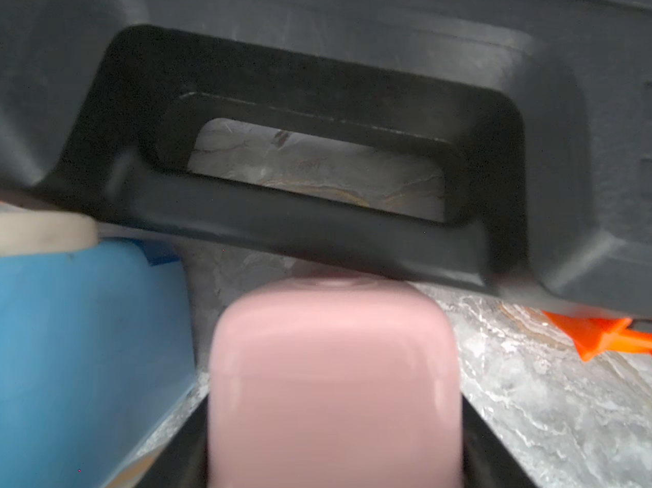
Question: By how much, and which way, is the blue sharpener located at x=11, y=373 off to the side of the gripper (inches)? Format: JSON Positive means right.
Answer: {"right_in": -2.6}

